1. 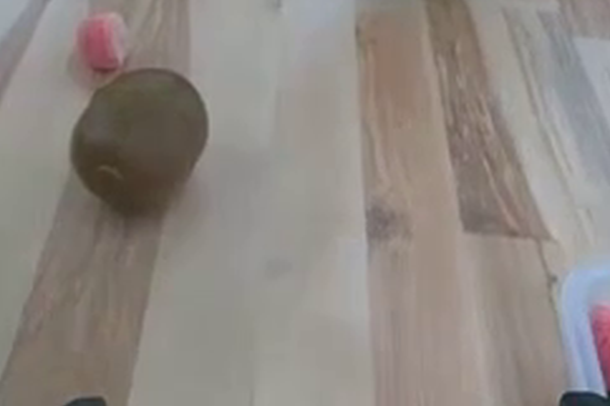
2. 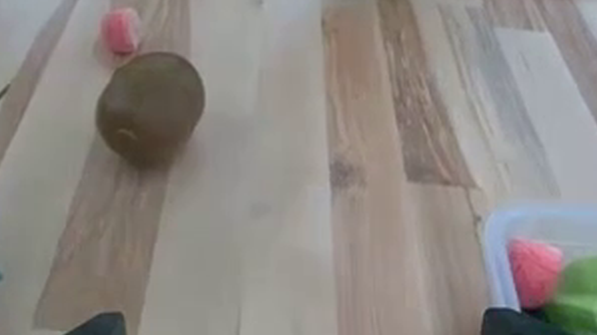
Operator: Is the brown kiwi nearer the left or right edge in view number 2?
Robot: left
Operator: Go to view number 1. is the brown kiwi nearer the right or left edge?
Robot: left
